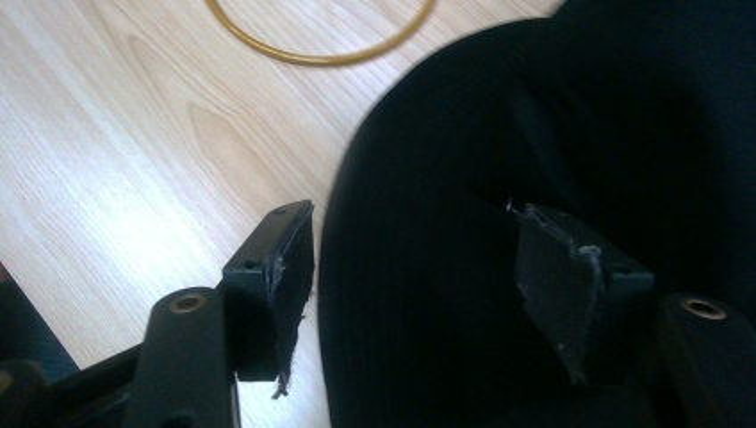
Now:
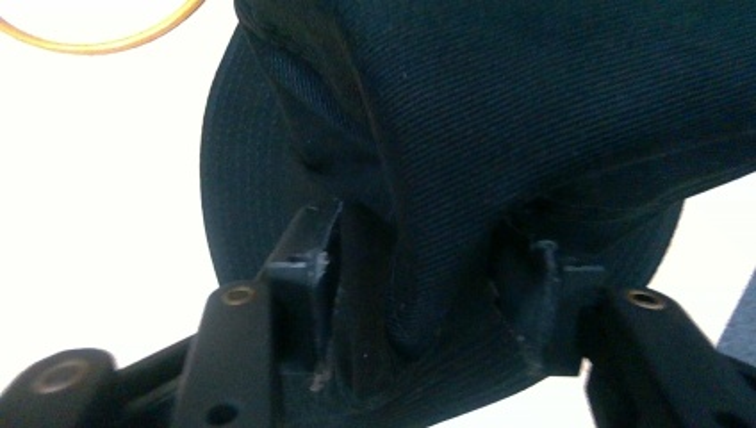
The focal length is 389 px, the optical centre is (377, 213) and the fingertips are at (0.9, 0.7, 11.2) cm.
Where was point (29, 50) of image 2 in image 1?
[241, 51]
